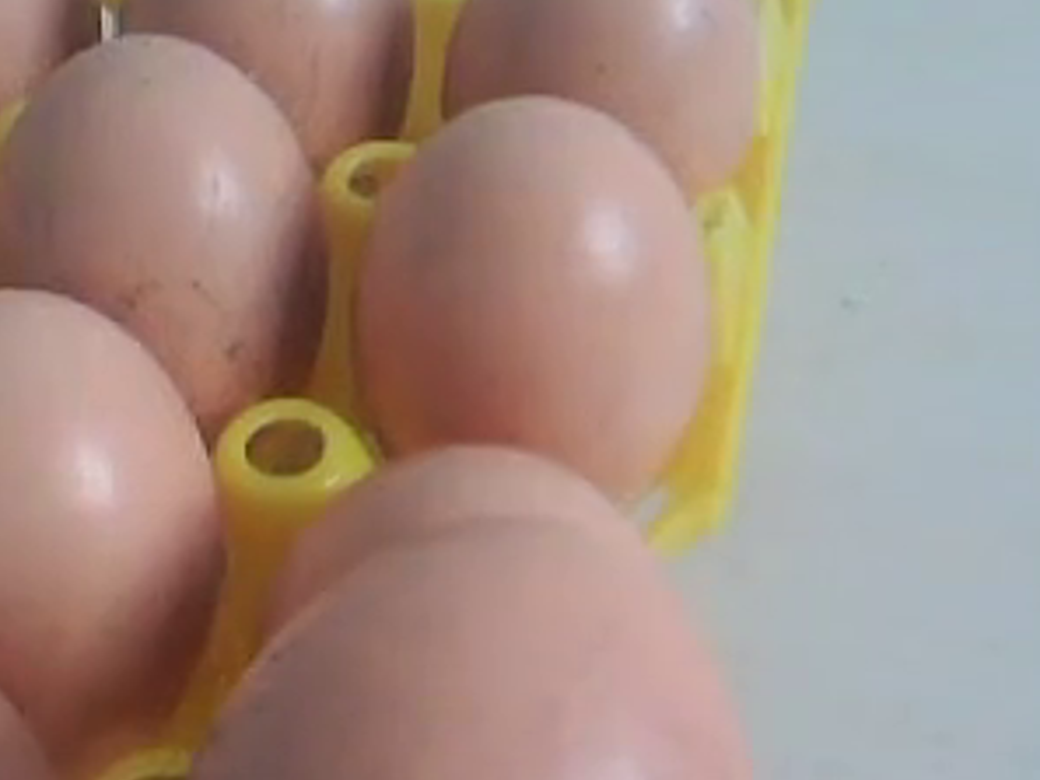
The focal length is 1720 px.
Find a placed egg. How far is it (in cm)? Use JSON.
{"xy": [155, 201], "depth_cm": 19.2}
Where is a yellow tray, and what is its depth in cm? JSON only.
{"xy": [288, 452], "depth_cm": 19.8}
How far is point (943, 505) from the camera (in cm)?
24.9
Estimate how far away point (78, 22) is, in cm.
24.5
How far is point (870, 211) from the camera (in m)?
0.288
